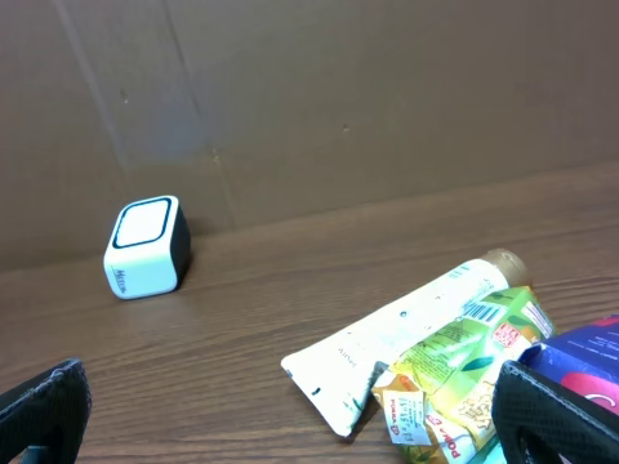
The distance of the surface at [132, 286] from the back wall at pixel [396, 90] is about 42.2 cm.
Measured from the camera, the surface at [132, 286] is 51.2 cm away.
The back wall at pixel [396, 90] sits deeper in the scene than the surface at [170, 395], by 19.4 cm.
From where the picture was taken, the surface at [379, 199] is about 62.2 cm away.
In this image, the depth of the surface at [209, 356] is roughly 39.3 cm.
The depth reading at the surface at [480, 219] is 51.4 cm.
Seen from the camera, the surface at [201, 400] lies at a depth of 34.5 cm.
